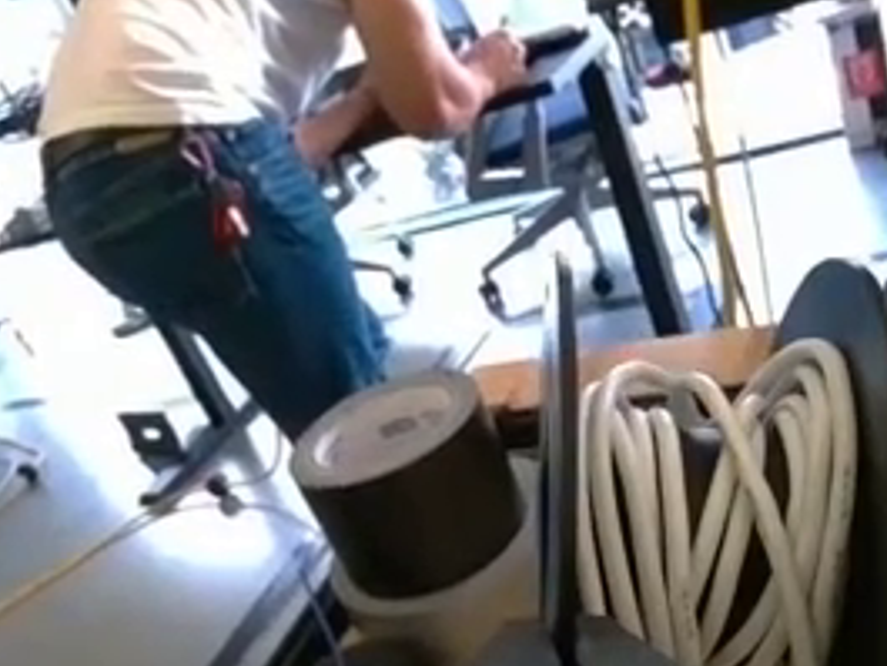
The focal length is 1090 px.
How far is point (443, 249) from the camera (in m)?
3.784
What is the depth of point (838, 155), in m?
3.069
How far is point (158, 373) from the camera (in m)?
3.833
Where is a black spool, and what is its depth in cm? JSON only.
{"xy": [403, 463], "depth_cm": 52.5}
